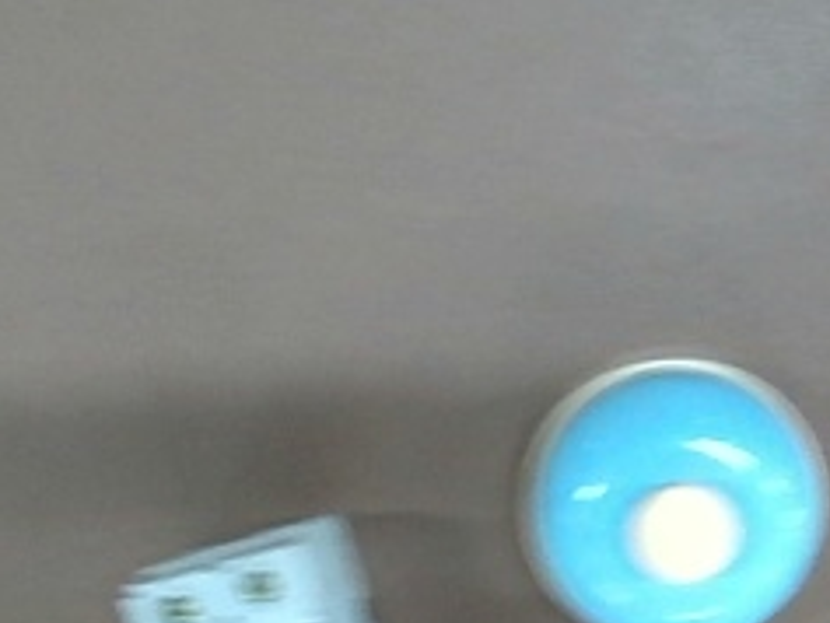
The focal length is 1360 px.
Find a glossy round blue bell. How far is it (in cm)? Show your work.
Location: (670, 491)
Edges: (520, 505), (824, 505)
Span in the image = 824 - 520 = 304 px
Physical span ≈ 6.4 cm
Depth = focal length · physical span / span in the image = 1360 · 6.4 / 304 = 28.6 cm
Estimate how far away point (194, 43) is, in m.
0.295
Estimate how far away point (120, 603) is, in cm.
30.9
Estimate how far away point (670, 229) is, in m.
0.298
